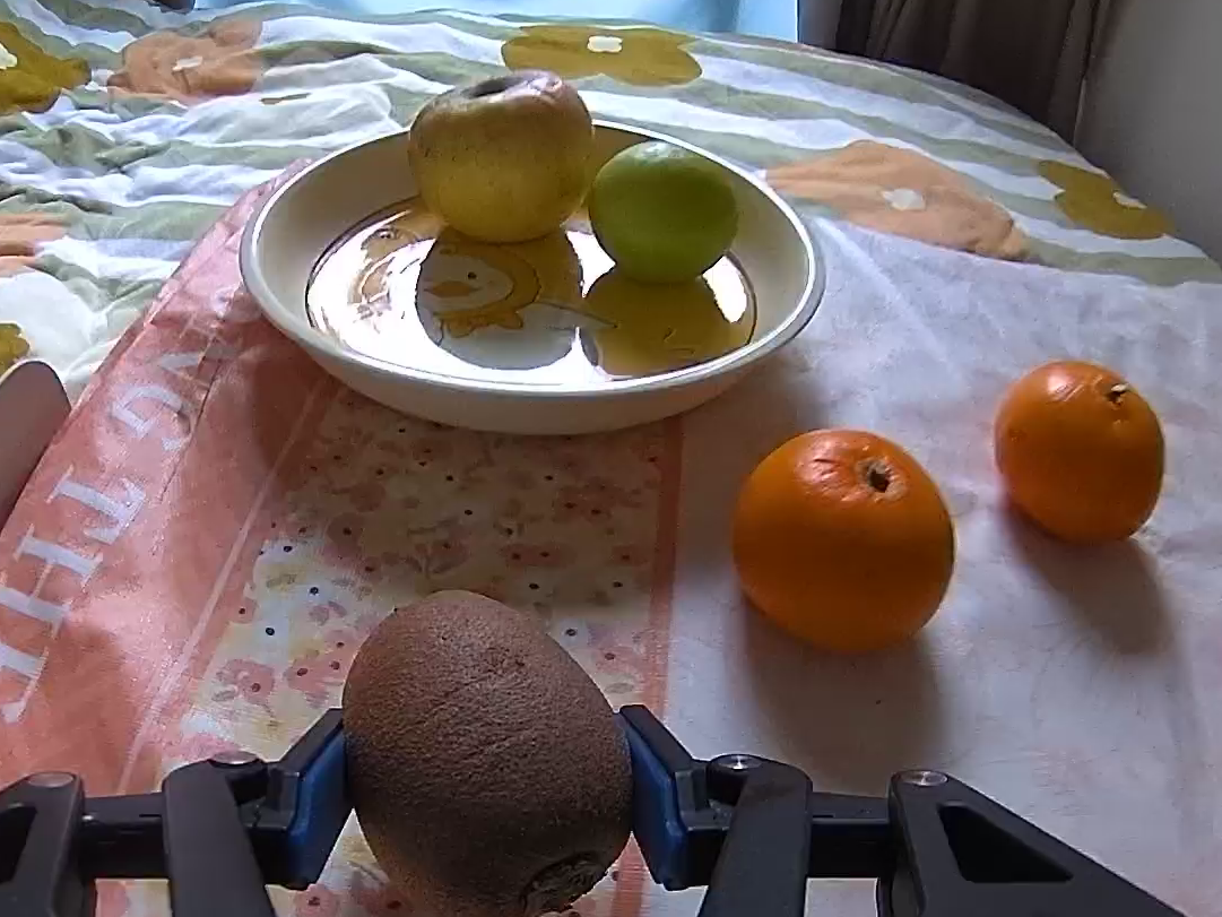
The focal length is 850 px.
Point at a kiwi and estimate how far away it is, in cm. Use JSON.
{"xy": [490, 763], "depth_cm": 12.2}
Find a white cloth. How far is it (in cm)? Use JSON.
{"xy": [1067, 681], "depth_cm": 18.9}
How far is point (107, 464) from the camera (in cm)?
23.1
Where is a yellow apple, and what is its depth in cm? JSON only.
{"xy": [502, 150], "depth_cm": 27.3}
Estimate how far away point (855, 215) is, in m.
0.720
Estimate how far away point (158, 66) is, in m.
1.001
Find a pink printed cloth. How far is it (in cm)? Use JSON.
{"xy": [200, 553], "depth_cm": 21.9}
